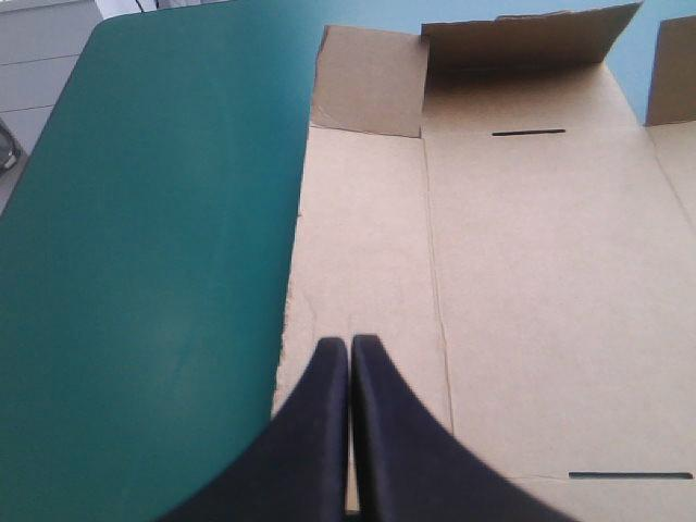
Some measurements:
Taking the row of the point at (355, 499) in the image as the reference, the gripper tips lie above it.
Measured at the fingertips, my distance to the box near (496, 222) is 0.303 meters.
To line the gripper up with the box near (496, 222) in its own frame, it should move 0.114 meters to the right and 0.061 meters down.
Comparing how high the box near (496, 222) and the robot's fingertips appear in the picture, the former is higher.
